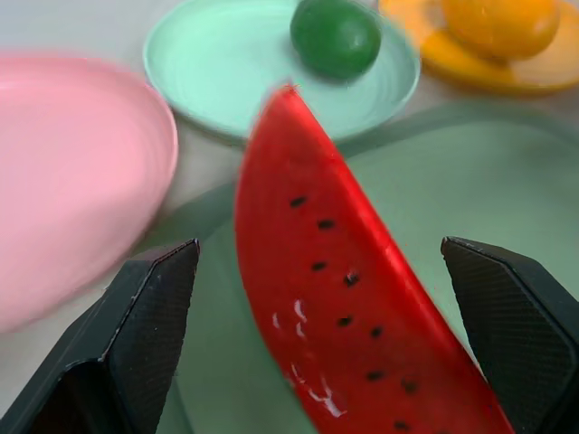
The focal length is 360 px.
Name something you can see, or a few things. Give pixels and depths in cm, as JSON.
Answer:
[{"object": "yellow fruit", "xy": [503, 23], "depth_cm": 25.5}, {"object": "wedge", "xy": [336, 298], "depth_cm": 10.6}]

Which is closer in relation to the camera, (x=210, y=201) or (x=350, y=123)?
(x=210, y=201)

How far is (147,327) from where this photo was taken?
6.9 cm

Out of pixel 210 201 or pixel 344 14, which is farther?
pixel 344 14

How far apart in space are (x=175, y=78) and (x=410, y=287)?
22.6cm

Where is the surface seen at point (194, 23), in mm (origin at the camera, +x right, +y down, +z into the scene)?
(-77, -159, 287)

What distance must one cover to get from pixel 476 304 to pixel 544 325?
0.024m

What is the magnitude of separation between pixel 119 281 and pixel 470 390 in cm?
8.1

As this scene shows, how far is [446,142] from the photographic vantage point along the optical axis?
0.236 m

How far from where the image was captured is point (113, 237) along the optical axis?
0.175 m

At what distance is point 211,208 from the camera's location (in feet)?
0.630

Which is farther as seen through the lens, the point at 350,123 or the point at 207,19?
the point at 207,19

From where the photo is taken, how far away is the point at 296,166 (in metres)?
0.108

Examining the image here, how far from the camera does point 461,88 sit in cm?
27.4

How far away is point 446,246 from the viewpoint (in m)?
0.101

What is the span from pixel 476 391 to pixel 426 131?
0.195 m

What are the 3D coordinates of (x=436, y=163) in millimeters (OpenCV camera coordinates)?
(92, -35, 223)

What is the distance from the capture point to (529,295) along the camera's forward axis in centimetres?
6.7
